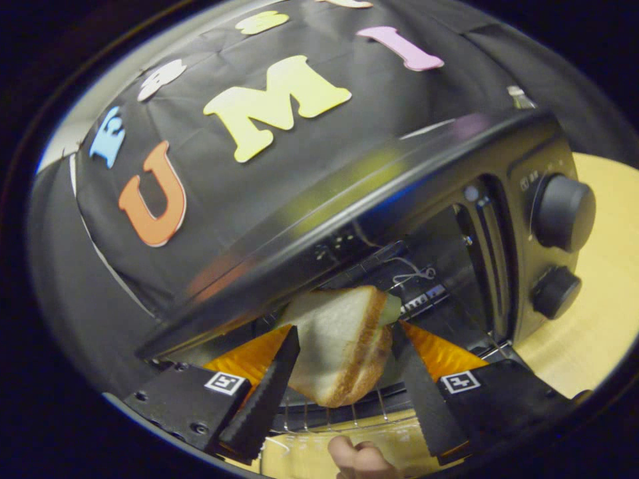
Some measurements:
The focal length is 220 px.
Depth to the spot at column 172, row 263, please.
A) 555mm B) 322mm C) 959mm D) 186mm
A) 555mm
Depth to the spot at column 355, row 111, please.
A) 698mm B) 1112mm C) 438mm
C) 438mm
Depth to the spot at column 347, row 154, please.
A) 1570mm B) 852mm C) 462mm D) 250mm
C) 462mm
Depth to the sandwich near column 341, row 343, please.
A) 37mm B) 119mm C) 54mm D) 80mm
B) 119mm
Depth to the spot at column 411, row 93, please.
A) 110mm B) 406mm C) 57mm D) 211mm
B) 406mm
